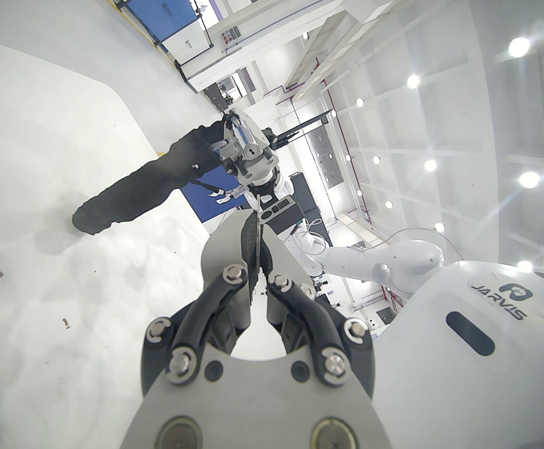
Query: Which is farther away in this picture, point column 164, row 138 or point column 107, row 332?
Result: point column 164, row 138
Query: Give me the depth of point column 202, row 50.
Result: about 382 centimetres
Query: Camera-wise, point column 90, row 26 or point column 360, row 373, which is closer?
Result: point column 360, row 373
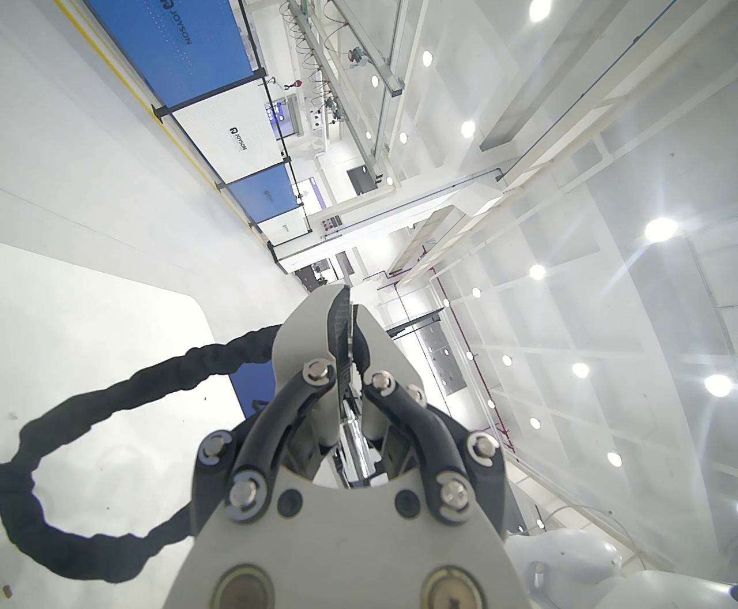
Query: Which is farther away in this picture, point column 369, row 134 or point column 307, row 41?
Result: point column 369, row 134
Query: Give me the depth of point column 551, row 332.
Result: about 388 centimetres
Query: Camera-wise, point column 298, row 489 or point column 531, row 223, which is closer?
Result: point column 298, row 489
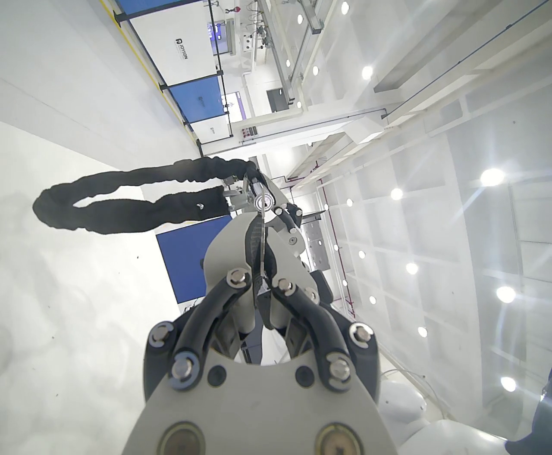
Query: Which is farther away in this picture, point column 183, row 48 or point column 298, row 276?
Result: point column 183, row 48
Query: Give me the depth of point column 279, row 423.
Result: about 5 centimetres
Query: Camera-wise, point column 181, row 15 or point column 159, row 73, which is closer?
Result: point column 181, row 15
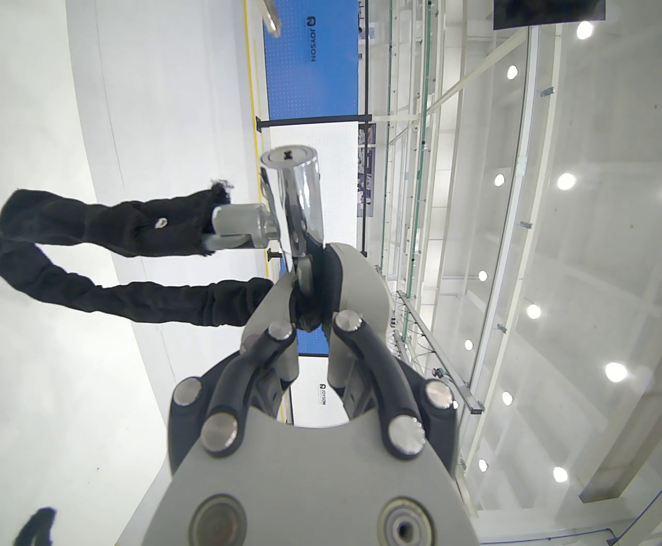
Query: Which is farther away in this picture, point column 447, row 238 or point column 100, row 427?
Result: point column 447, row 238
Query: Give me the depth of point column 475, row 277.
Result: about 437 centimetres
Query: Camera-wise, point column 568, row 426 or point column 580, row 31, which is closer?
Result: point column 580, row 31
